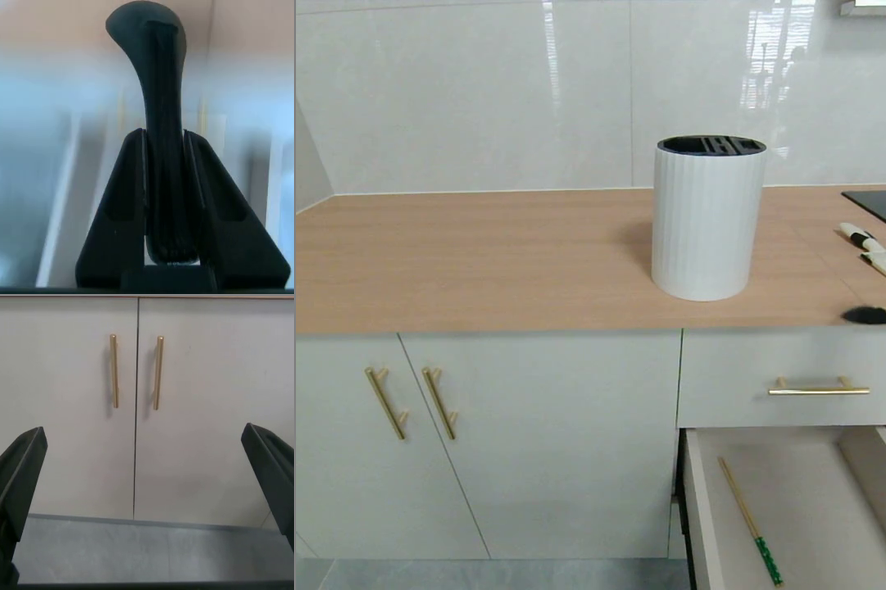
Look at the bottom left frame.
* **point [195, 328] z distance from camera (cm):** 43.6
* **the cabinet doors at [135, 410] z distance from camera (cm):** 54.8
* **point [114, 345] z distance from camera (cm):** 42.8
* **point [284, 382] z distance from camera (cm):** 51.0
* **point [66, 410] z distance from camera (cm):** 54.7
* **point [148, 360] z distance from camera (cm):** 47.3
